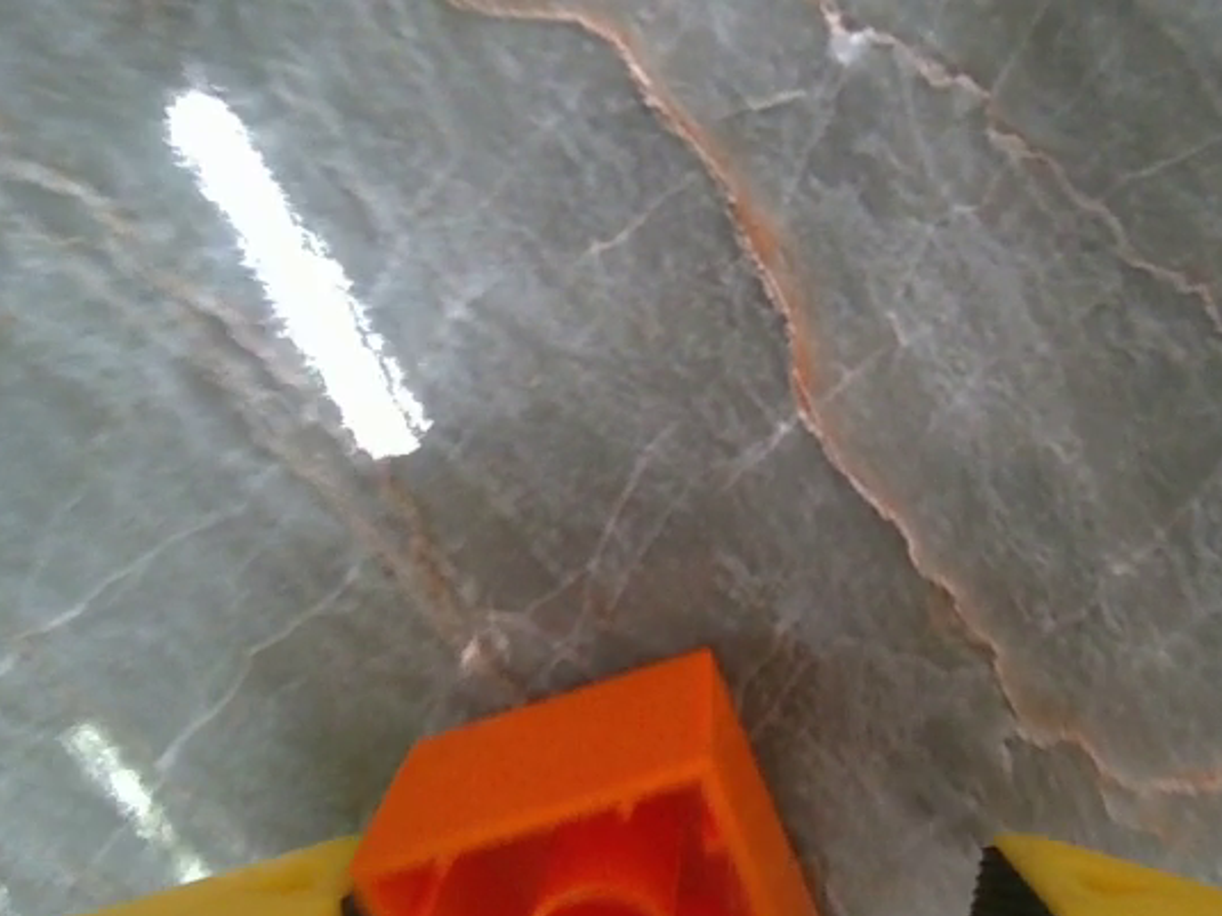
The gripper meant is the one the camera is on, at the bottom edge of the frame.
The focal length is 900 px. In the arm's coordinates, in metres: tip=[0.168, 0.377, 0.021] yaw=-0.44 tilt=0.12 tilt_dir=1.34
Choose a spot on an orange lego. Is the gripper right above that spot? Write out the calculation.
Orange lego: pixel (579, 873)
Going straight down, the gripper lands at: (695, 876)
Error right in the picture ≈ -0.010 m
Error up in the picture ≈ 0.012 m
Picture right, in the arm's axes = (cos(yaw), sin(yaw)) = (cos(-0.44), sin(-0.44)) = (0.905, -0.426)
Picture up, in the arm's axes = (-sin(yaw), cos(yaw)) = (0.426, 0.905)
Move = error right × picture right + error up × picture up = -0.010 × (0.905, -0.426) + 0.012 × (0.426, 0.905) = (-0.004, 0.015) m
Target = tip + move = (0.168, 0.377) + (-0.004, 0.015) = (0.164, 0.392) m
Distance to move = √((-0.004)² + 0.015²) = 0.016 m
Lined up (within 0.02 m)? 0.016 < 0.02, so yes
